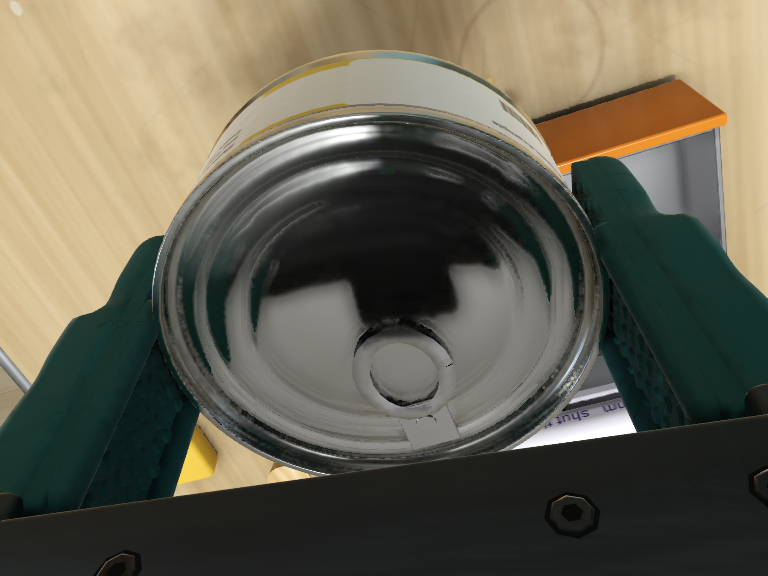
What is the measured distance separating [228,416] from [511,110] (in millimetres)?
86

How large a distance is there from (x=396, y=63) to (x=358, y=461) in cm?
8.6

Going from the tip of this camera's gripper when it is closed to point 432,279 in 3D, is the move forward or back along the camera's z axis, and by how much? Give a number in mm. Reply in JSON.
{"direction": "back", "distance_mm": 31}

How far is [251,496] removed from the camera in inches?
2.68

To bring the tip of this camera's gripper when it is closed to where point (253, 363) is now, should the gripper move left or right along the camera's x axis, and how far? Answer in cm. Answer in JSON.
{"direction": "left", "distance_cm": 2.6}

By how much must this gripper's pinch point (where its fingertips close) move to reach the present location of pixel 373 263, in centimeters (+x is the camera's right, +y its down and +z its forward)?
(-0.1, 0.4, -3.3)

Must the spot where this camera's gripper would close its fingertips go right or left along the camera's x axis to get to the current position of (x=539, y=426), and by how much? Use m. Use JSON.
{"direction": "right", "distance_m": 0.033}

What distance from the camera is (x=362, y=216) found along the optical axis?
115 mm

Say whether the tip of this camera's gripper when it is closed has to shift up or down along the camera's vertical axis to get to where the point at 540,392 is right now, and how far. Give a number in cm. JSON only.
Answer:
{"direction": "down", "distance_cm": 3.0}

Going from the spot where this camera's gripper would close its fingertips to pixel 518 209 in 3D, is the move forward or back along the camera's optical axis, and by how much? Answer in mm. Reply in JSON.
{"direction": "back", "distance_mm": 38}

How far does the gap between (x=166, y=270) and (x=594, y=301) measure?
0.260 feet

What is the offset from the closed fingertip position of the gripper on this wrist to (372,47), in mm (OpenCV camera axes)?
(-5, -115, 188)

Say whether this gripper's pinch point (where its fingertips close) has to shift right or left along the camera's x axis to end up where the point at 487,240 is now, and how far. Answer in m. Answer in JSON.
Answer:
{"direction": "right", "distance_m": 0.019}

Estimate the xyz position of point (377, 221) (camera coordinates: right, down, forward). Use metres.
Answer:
(-0.001, -0.012, 0.116)

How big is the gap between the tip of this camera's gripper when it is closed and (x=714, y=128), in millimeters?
222

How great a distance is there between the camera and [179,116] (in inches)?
14.18

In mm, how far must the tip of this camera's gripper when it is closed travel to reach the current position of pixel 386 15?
220

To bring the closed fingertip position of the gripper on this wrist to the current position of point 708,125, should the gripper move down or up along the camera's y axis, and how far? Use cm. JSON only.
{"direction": "up", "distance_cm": 6.5}

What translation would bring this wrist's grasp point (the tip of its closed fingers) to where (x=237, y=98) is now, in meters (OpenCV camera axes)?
(-0.078, -0.093, 0.202)

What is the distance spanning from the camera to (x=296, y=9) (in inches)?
13.01
